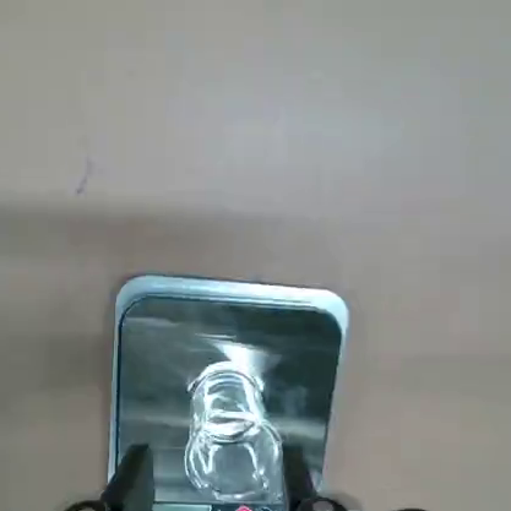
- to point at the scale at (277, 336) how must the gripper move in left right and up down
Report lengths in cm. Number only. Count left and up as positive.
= -2.8, +1.4
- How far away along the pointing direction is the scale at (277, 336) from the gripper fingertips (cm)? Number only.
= 13.7
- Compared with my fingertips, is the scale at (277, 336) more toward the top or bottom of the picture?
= top
